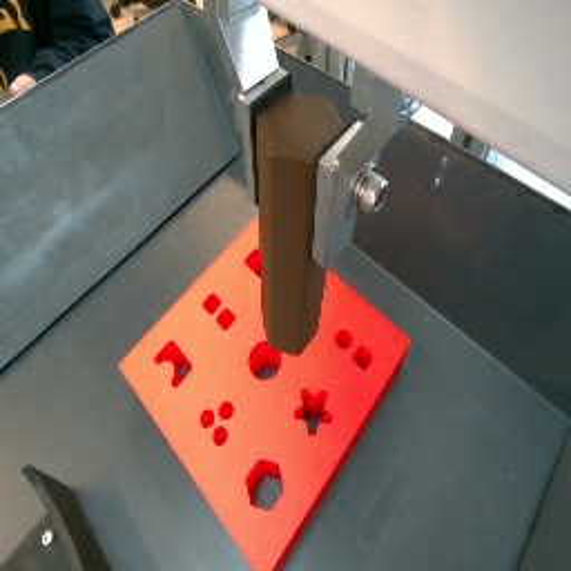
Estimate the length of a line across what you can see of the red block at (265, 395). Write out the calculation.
Actual size ≈ 23.0 cm
Opposite edges: (169, 311), (340, 461)
Size in the image = √((340 − 169)² + (461 − 311)²) = 227 px
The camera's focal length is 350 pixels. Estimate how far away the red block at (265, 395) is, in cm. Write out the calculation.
Depth = focal length × actual size ÷ size in the image = 350 × 23.0 ÷ 227 = 35.5 cm
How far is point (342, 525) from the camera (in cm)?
34.6
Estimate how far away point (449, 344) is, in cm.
42.5
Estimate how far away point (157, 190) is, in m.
0.54
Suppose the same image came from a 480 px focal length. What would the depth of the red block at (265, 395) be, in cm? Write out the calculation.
Depth = focal length × actual size ÷ size in the image = 480 × 23.0 ÷ 227 = 48.6 cm
